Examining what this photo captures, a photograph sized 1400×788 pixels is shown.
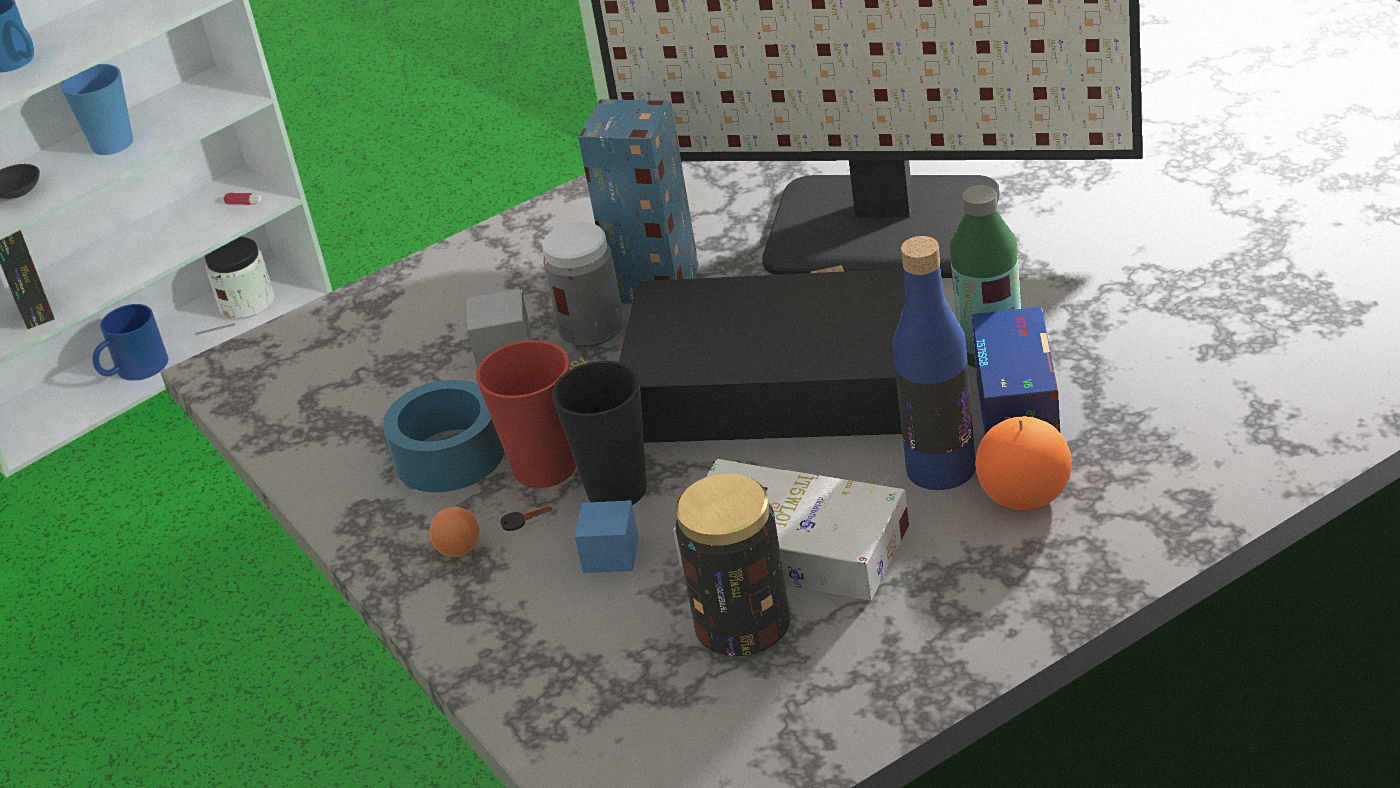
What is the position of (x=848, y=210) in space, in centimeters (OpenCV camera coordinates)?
(14.9, -18.4, 227.4)

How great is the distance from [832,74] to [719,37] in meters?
0.11

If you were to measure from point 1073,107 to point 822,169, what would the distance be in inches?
12.91

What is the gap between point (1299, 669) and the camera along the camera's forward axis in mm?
1593

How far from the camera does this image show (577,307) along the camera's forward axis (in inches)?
83.99

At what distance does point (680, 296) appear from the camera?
2.10 metres

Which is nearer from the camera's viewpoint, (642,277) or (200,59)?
(642,277)

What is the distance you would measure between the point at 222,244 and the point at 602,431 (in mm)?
1614

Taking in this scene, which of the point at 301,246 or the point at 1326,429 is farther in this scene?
the point at 301,246

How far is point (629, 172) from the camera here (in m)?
2.12

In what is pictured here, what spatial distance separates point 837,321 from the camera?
203.5 cm

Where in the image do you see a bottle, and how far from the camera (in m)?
(932, 376), 1.857 m

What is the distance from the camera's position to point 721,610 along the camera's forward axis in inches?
69.66

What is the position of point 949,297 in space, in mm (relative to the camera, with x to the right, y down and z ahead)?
(237, -91, 2150)

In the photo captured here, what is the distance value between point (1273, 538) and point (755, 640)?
1.459 ft

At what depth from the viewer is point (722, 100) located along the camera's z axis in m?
2.20

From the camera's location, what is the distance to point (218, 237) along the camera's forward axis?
3.38m

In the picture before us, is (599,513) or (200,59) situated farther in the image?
(200,59)
